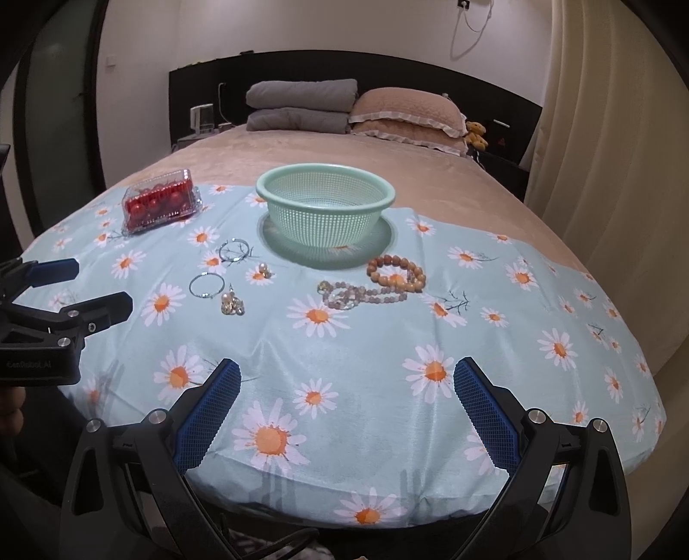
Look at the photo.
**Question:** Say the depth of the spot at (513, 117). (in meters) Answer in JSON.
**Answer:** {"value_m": 1.335}

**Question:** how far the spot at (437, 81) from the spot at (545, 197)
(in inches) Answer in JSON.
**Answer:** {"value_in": 41.0}

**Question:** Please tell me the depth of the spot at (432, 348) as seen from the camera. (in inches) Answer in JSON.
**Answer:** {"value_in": 10.0}

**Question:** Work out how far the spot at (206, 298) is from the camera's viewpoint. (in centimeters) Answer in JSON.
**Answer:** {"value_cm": 27.3}

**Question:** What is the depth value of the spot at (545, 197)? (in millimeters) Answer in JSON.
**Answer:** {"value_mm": 1185}

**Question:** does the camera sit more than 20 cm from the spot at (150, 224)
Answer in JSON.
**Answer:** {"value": true}

